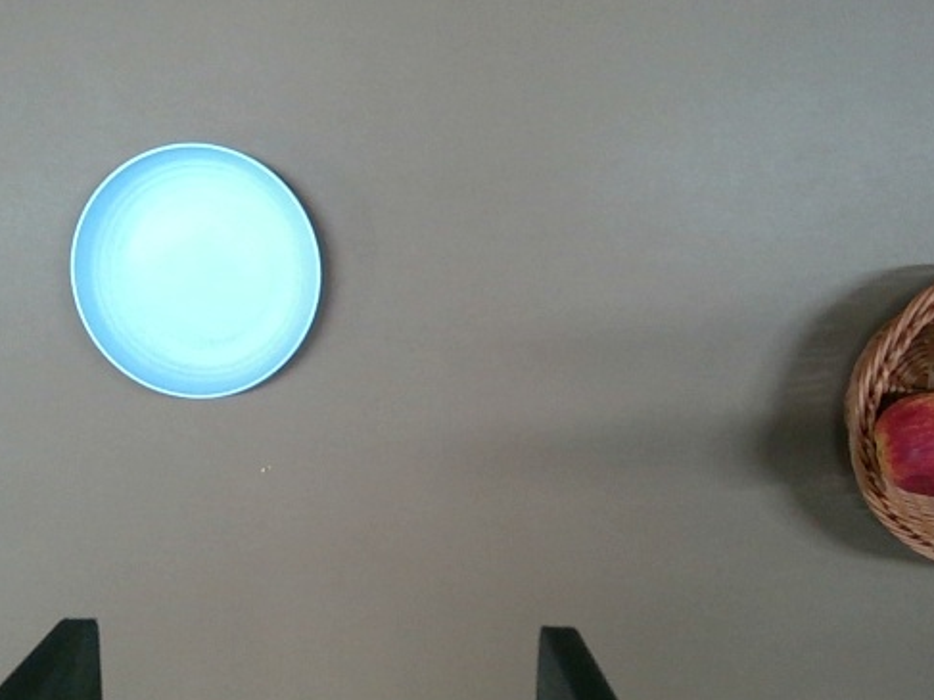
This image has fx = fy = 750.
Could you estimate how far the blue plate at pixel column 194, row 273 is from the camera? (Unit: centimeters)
Somewhere near 60.3 cm.
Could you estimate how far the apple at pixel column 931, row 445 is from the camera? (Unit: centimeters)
Somewhere near 49.5 cm.
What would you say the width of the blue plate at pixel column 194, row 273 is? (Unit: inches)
7.9 in or so.
